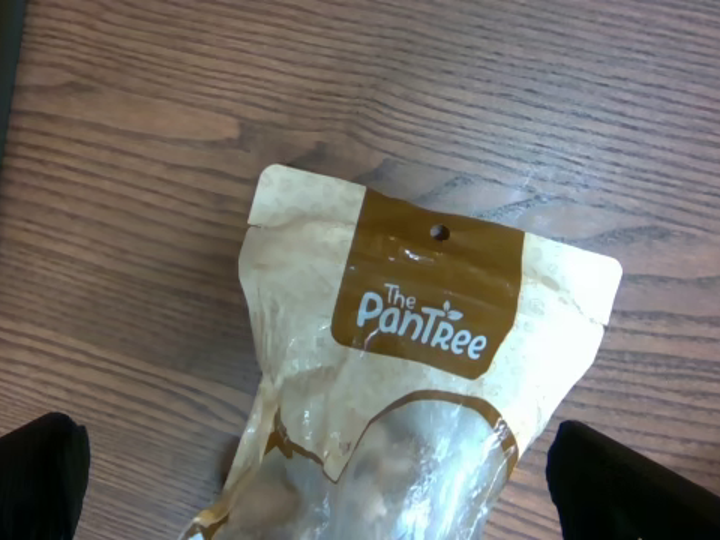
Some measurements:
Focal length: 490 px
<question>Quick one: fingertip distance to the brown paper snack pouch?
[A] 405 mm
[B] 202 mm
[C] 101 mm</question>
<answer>[C]</answer>
